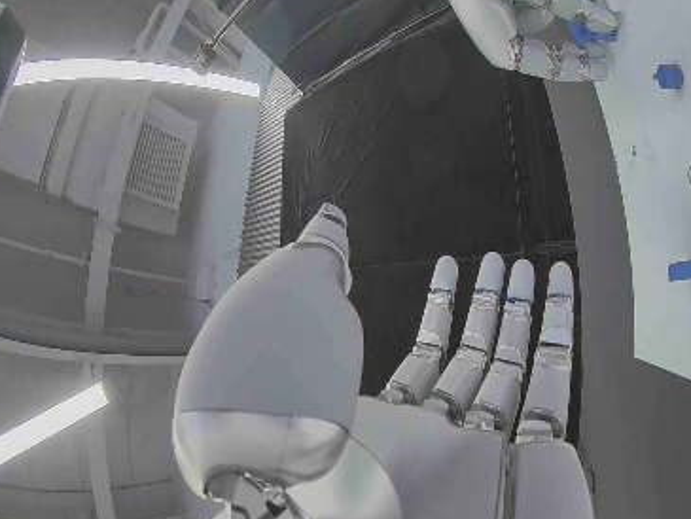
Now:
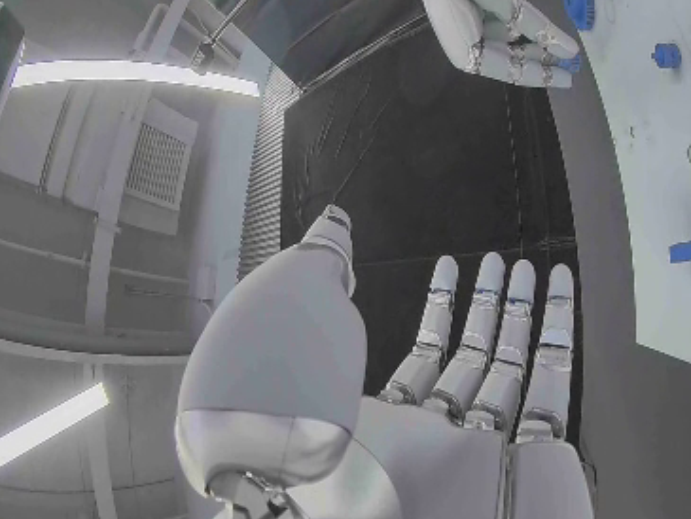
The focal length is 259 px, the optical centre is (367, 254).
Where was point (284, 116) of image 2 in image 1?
[285, 117]
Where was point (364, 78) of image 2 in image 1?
[365, 80]
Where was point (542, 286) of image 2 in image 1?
[542, 286]
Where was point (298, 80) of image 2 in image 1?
[299, 81]
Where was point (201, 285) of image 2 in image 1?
[201, 285]
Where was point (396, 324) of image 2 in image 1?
[396, 325]
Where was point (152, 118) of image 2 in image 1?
[152, 118]
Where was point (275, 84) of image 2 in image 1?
[275, 85]
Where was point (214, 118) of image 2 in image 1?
[215, 118]
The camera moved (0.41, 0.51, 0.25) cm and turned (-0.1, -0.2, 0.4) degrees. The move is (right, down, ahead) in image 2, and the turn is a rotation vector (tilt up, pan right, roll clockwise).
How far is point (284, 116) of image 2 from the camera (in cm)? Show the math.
Match in image 1: (285, 117)
Lens distortion: too large to triangulate
Estimated depth ≈ 153.0 cm
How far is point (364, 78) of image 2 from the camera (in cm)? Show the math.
Match in image 1: (365, 80)
Lens distortion: too large to triangulate
Estimated depth ≈ 108.8 cm
